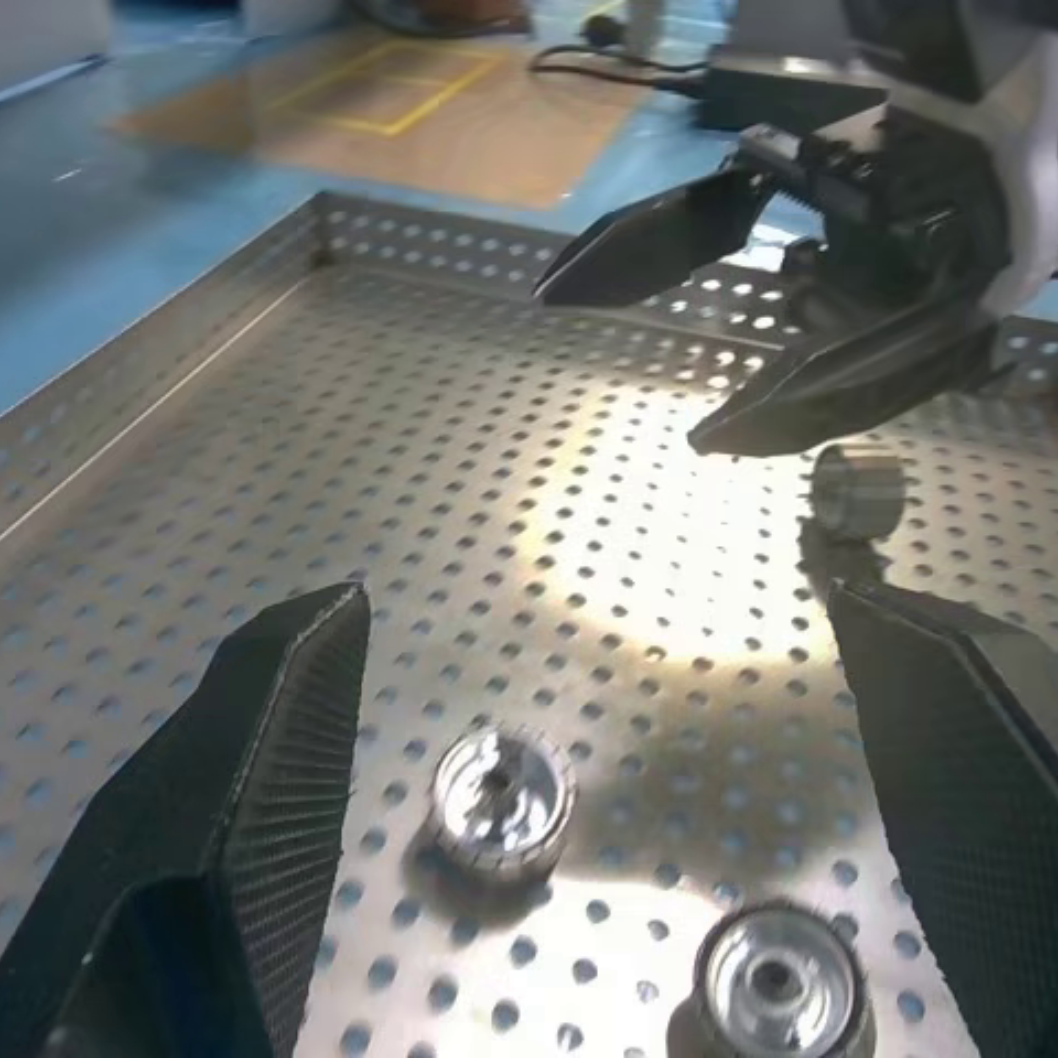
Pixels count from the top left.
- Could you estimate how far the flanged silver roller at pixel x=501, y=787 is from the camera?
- 22.1 centimeters.
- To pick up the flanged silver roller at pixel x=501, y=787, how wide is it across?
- 3.5 centimeters.
